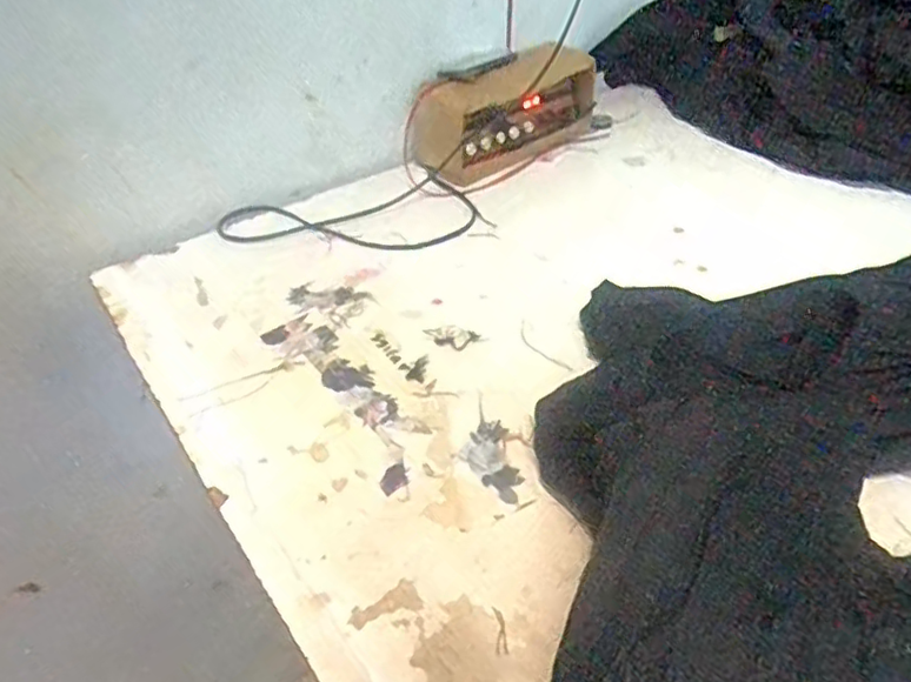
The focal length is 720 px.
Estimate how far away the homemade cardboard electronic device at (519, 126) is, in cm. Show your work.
Edge pixels: (409, 153), (596, 76)
Real span ≈ 19.7 cm
Apparent span = √((596 - 409)² + (153 - 76)²) = 202 px
Distance from the camera = focal length × real span / apparent span = 720 × 19.7 / 202 = 70.2 cm
